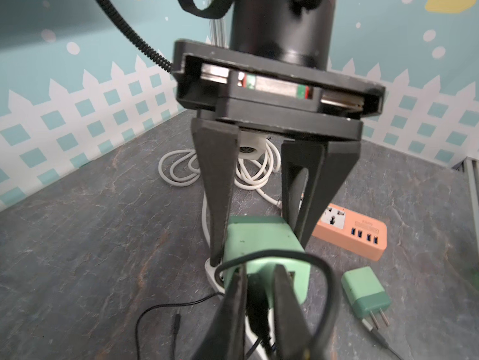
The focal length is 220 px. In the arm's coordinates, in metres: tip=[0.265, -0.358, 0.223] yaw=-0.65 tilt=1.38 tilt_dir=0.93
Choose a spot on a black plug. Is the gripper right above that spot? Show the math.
Black plug: pixel (257, 294)
Where the gripper would land: (256, 283)
Offset right in the image ≈ 0.000 m
Offset up in the image ≈ -0.006 m
Image right, in the arm's axes = (cos(yaw), sin(yaw)) = (cos(-0.65), sin(-0.65)) = (0.796, -0.605)
Image up, in the arm's axes = (-sin(yaw), cos(yaw)) = (0.605, 0.796)
Move = offset right × image right + offset up × image up = 0.000 × (0.796, -0.605) + (-0.006) × (0.605, 0.796) = (-0.004, -0.005) m
New position = tip + move = (0.265, -0.358) + (-0.004, -0.005) = (0.261, -0.363) m
Distance to move = √((-0.004)² + (-0.005)²) = 0.006 m
Lined up (within 0.02 m)? 0.006 < 0.02, so yes
